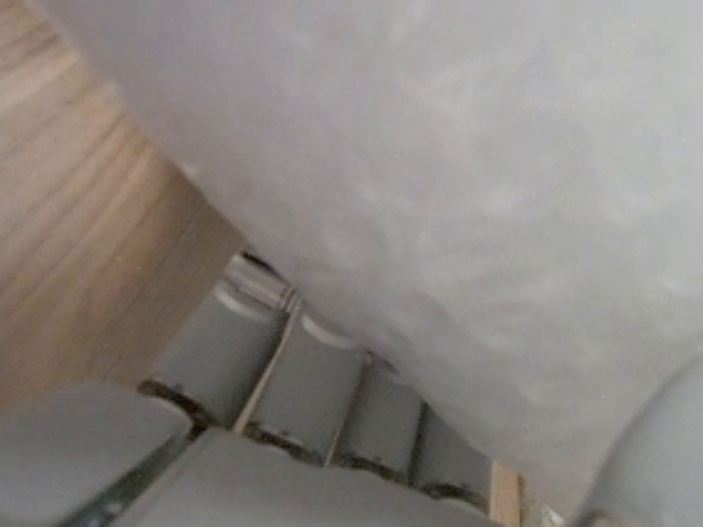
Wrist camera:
Please report the distance between the lens and the spot at pixel <11, 82>. Answer in centimetres. Number only. 20.3
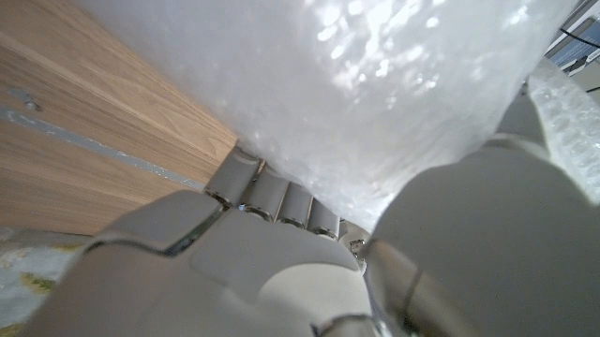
Please report the distance between the lens and the spot at pixel <84, 235>. Answer in centimetres. Number only. 40.1
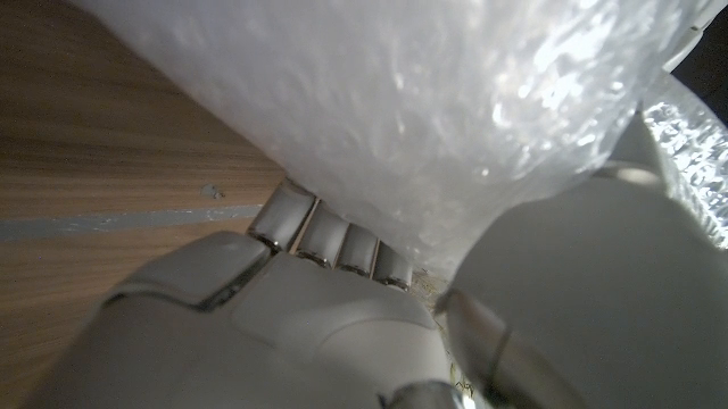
Please report the distance between the lens and the spot at pixel <171, 141>. Answer in centimetres. Number only. 21.8
